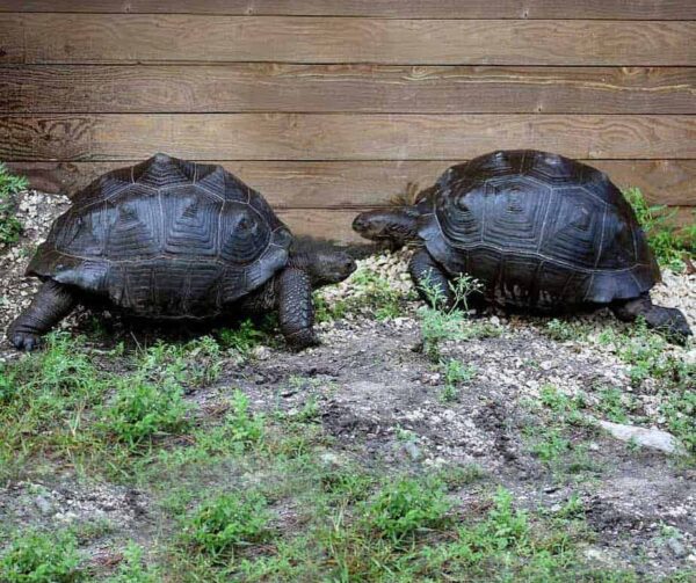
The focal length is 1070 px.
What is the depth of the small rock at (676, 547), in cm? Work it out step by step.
Endpoints: (669, 538), (683, 556)
Real size ~ 9.1 cm
Size in pixels = sqrt((683 - 669)**2 + (556 - 538)**2) = 23 px
Depth = focal length * real size / size in pixels = 1070 * 9.1 / 23 = 423.3 cm
